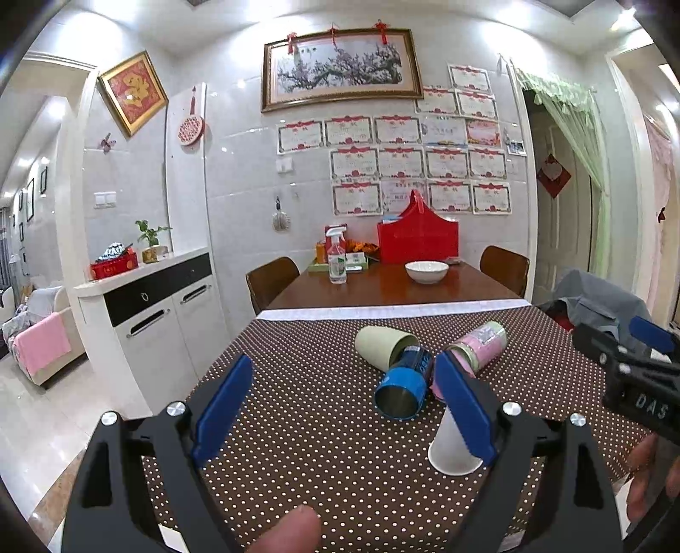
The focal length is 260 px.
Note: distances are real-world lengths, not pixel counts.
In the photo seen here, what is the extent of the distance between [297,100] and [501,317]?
1.524 meters

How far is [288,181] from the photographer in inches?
56.19

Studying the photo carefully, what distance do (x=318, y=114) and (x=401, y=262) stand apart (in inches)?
38.70

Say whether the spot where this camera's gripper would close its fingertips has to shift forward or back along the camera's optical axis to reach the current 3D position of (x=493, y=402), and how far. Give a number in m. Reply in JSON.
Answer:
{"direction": "back", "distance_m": 0.057}

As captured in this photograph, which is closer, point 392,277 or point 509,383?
point 509,383

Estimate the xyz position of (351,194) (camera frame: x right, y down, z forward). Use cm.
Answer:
(5.1, -50.8, 141.7)

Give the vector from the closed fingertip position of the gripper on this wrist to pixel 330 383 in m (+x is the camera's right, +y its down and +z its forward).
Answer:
(-0.019, 0.135, 0.295)

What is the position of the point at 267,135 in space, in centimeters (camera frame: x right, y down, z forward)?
(-44.9, -90.3, 135.0)

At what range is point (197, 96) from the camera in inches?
49.20

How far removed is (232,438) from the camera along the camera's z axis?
0.301m

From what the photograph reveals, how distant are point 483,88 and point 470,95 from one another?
128 mm

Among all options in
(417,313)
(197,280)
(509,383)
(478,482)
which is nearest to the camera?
(478,482)

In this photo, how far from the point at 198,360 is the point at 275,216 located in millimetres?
988

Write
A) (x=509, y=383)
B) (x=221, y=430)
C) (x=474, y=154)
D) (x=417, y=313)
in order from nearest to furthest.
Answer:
(x=221, y=430) < (x=509, y=383) < (x=417, y=313) < (x=474, y=154)

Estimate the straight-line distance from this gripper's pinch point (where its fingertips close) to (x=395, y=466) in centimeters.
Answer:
22.7

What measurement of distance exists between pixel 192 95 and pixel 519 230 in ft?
7.864

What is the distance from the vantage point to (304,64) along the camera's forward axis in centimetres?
118.1

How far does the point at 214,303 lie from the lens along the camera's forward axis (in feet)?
5.236

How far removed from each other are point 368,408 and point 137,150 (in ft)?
6.086

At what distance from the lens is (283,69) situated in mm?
1196

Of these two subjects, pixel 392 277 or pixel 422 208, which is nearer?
pixel 392 277

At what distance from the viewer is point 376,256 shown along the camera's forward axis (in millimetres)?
1375

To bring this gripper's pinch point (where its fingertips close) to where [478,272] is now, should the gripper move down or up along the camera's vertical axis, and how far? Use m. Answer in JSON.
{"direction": "up", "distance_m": 0.088}

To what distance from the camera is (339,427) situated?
327mm

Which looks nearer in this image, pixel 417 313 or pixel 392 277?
pixel 417 313

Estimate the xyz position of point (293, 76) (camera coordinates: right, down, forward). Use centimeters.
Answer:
(-30.3, -127.7, 121.2)

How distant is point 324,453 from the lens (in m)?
0.281
